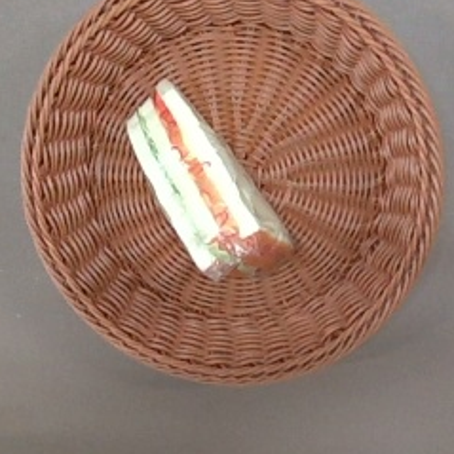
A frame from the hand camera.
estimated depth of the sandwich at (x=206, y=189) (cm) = 46.5
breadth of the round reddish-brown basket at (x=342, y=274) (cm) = 28.8
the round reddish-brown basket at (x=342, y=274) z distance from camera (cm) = 56.8
